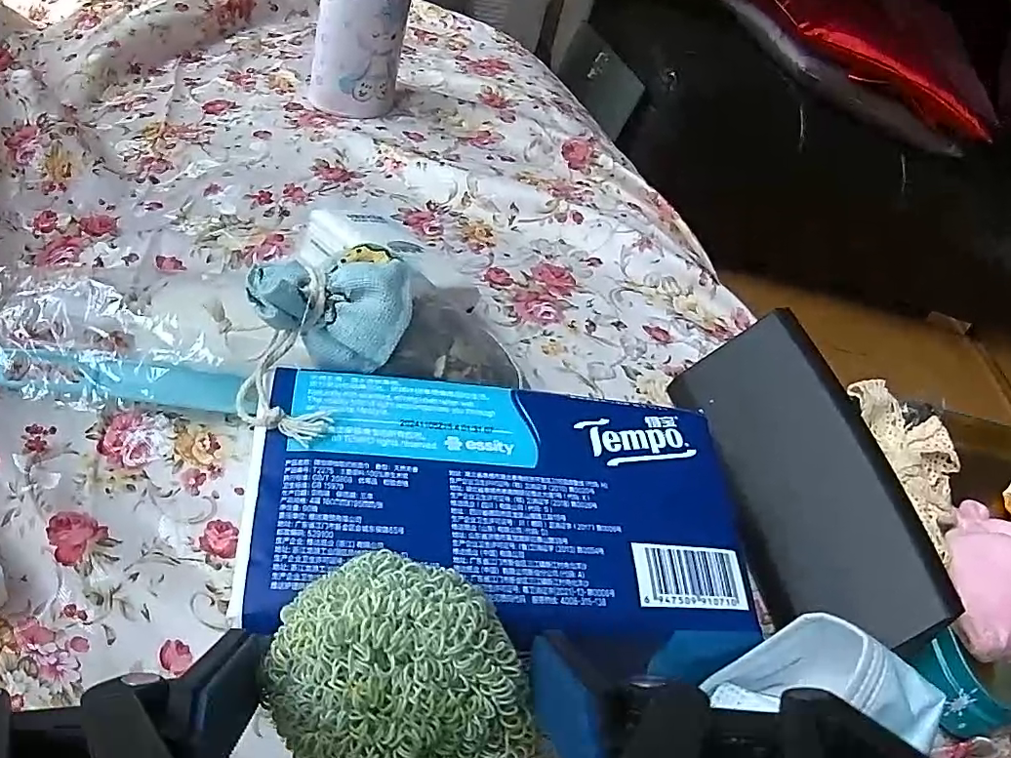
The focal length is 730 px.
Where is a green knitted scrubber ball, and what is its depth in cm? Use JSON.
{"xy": [391, 665], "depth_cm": 12.0}
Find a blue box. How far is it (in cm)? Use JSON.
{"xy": [591, 515], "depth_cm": 20.5}
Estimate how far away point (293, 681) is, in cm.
12.4
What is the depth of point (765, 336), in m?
0.290
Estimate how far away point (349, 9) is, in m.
0.399
